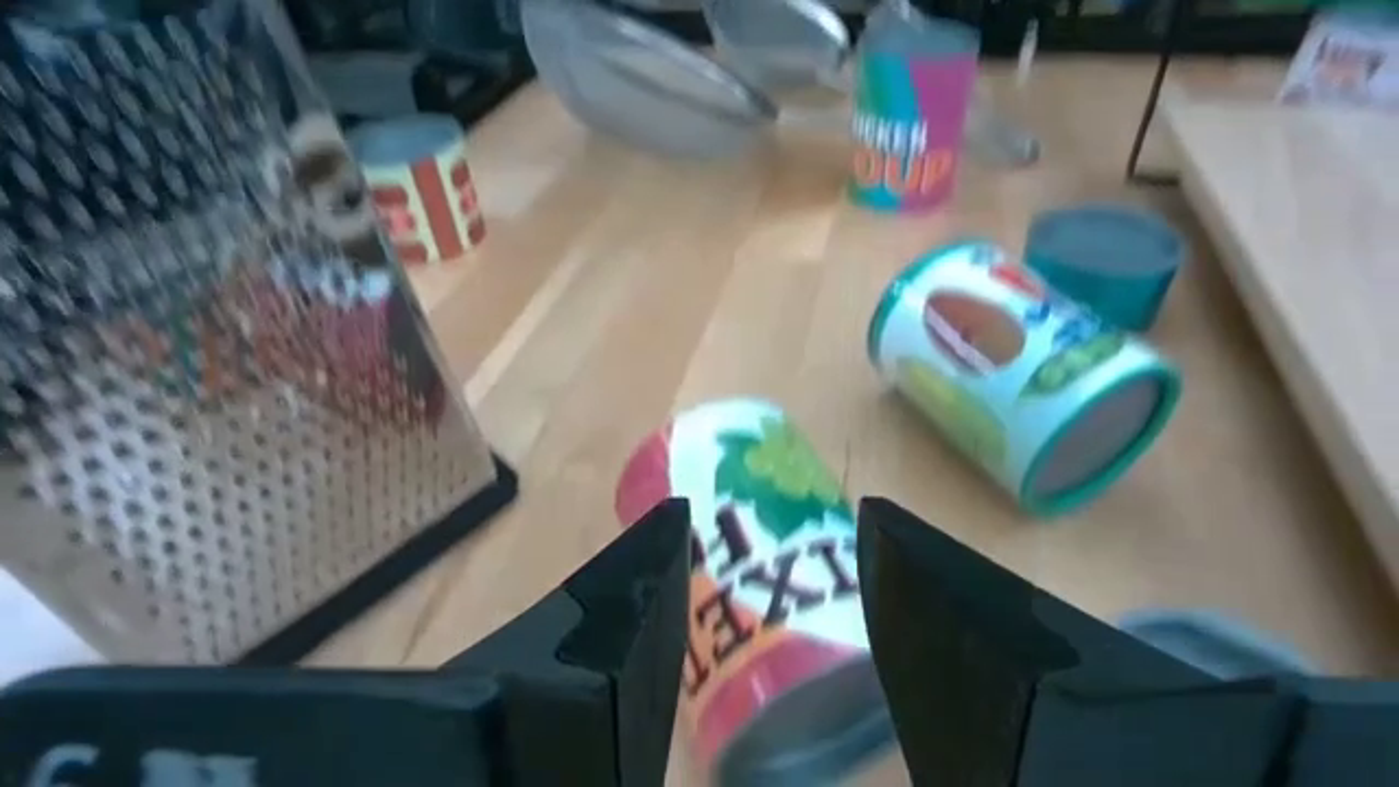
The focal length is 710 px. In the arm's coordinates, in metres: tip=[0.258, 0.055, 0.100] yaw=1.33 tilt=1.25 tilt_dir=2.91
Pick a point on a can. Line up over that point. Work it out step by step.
Can: pixel (1045, 392)
Going straight down, the gripper lands at: (765, 715)
Offset right in the image ≈ 0.090 m
Offset up in the image ≈ 0.093 m
Image right, in the arm's axes = (cos(yaw), sin(yaw)) = (cos(1.33), sin(1.33)) = (0.238, 0.971)
Image up, in the arm's axes = (-sin(yaw), cos(yaw)) = (-0.971, 0.238)
Move = offset right × image right + offset up × image up = 0.090 × (0.238, 0.971) + 0.093 × (-0.971, 0.238) = (-0.069, 0.110) m
Goal = tip + move = (0.258, 0.055) + (-0.069, 0.110) = (0.189, 0.165) m
Length of the move = √((-0.069)² + 0.110²) = 0.130 m
Lined up to begin with (within 0.02 m)? 0.130 ≥ 0.02, so no
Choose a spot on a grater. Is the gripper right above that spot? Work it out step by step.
Grater: pixel (250, 466)
Going straight down, the gripper lands at: (765, 715)
Offset right in the image ≈ -0.132 m
Offset up in the image ≈ 0.061 m
Image right, in the arm's axes = (cos(yaw), sin(yaw)) = (cos(1.33), sin(1.33)) = (0.238, 0.971)
Image up, in the arm's axes = (-sin(yaw), cos(yaw)) = (-0.971, 0.238)
Move = offset right × image right + offset up × image up = -0.132 × (0.238, 0.971) + 0.061 × (-0.971, 0.238) = (-0.091, -0.114) m
Goal = tip + move = (0.258, 0.055) + (-0.091, -0.114) = (0.167, -0.059) m
Length of the move = √((-0.091)² + (-0.114)²) = 0.146 m
Lined up (within 0.02 m)? 0.146 ≥ 0.02, so no
